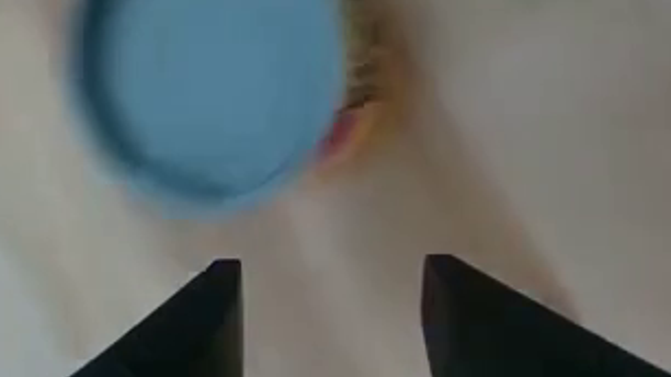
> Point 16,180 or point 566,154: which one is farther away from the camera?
point 16,180
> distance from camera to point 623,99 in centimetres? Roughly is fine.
15 cm
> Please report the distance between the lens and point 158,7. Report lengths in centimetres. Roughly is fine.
15 cm
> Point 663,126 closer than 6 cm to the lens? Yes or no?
no
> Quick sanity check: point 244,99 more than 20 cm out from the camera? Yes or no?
no
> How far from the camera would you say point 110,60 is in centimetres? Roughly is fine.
15 cm
